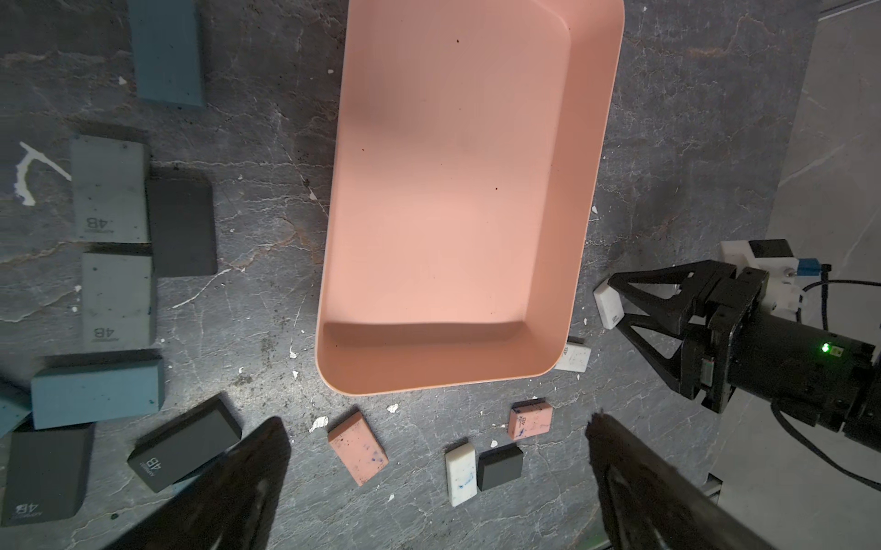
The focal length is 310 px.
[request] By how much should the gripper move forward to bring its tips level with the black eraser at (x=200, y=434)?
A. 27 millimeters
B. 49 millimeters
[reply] B
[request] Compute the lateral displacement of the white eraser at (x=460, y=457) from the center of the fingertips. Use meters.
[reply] 0.017 meters to the right
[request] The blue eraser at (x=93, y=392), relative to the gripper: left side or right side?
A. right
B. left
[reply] B
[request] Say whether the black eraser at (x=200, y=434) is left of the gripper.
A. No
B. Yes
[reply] B
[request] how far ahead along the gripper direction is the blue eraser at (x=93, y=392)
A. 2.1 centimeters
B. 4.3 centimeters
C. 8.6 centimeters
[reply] B
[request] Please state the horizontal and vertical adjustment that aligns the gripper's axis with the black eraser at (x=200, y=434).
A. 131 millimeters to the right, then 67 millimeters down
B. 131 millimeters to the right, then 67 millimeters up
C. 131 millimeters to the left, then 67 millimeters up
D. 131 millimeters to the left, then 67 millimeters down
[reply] D
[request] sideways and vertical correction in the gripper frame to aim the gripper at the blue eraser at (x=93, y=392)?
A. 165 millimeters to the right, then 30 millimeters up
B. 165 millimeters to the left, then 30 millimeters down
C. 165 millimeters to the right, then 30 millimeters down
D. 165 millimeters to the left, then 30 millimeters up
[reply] B
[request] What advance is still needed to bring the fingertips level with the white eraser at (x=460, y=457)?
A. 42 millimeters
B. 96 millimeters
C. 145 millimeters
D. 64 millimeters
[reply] B
